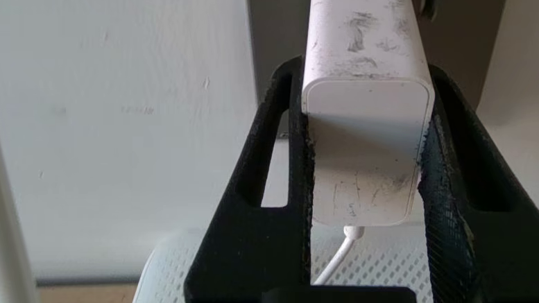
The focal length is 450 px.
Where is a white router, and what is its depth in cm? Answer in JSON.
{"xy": [168, 281], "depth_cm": 21.6}
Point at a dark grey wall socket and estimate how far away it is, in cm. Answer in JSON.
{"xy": [487, 4], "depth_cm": 15.8}
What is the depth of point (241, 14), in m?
0.170
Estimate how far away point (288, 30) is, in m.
0.161
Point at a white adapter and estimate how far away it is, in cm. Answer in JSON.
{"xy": [367, 114], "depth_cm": 10.3}
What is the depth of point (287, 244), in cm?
7.4
